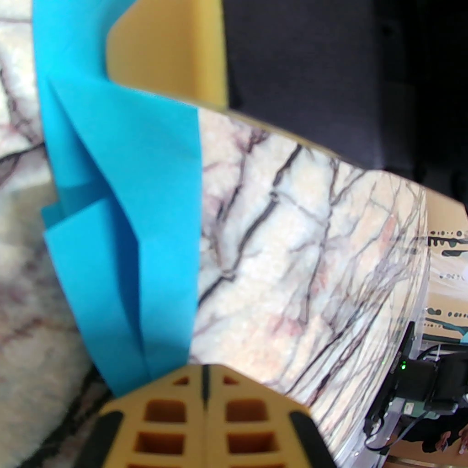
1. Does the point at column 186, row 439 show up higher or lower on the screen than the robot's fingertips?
lower
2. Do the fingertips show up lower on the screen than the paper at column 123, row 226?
yes
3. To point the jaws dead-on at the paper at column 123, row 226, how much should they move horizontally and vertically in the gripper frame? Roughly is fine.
2 centimetres to the left, then 5 centimetres up
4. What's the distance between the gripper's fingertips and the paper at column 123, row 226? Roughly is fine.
5 centimetres
